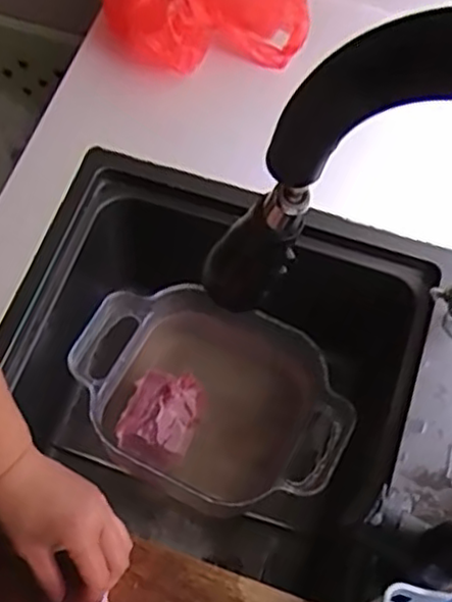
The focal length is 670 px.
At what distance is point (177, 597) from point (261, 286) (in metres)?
0.28

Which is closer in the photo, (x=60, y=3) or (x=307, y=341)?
(x=307, y=341)

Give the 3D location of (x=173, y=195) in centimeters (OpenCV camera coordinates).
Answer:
(-5.9, -10.7, 76.8)

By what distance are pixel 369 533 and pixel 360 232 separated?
352 mm

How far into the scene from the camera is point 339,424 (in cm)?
74.6

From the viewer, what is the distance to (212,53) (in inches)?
34.57

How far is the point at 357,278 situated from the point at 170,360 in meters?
0.25

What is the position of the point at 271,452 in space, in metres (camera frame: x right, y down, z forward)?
(0.058, 0.193, 0.835)

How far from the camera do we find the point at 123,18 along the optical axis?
0.80m

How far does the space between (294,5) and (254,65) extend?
8.2 cm

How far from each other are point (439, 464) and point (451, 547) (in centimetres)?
16.7

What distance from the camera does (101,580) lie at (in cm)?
46.3

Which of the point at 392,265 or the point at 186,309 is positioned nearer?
the point at 392,265

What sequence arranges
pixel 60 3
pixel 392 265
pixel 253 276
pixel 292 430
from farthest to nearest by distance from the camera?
1. pixel 60 3
2. pixel 292 430
3. pixel 392 265
4. pixel 253 276

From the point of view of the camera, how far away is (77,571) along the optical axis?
0.46 m

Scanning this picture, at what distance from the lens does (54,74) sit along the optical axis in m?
1.11

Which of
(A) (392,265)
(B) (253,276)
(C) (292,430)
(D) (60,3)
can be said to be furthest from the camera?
(D) (60,3)

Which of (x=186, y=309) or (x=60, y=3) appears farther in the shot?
(x=60, y=3)

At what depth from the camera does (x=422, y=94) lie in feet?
0.88

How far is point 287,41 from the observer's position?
829 millimetres

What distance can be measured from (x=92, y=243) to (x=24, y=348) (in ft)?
0.57

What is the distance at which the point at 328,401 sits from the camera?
0.75 m

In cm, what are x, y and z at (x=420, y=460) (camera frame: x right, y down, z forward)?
(17.7, 14.9, 61.9)
